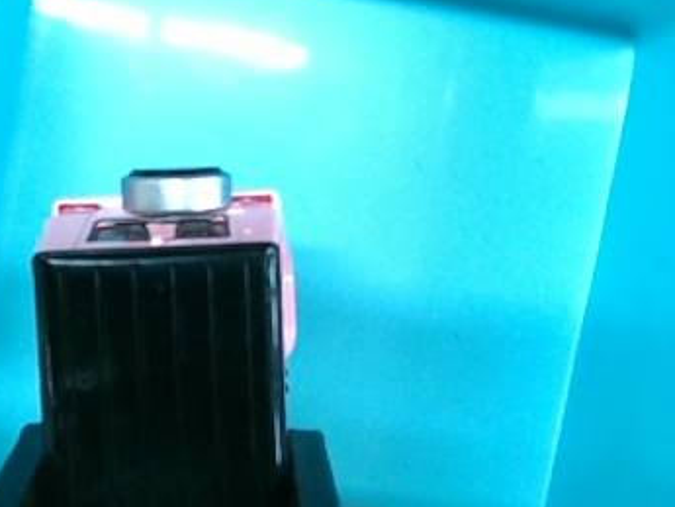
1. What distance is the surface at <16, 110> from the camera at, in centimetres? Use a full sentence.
The estimated depth of the surface at <16, 110> from the camera is 24.7 cm.
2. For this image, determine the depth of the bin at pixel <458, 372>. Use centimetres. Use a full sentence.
The depth of the bin at pixel <458, 372> is 29.3 cm.
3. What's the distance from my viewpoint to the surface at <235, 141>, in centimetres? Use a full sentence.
The surface at <235, 141> is at a depth of 26.6 cm.
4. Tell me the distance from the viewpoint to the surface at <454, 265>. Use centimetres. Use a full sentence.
Seen from the camera, the surface at <454, 265> lies at a depth of 28.7 cm.
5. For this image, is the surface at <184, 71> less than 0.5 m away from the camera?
Yes
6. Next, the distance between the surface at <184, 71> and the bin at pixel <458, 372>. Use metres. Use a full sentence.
The segment joining the surface at <184, 71> and the bin at pixel <458, 372> has a length of 0.149 m.
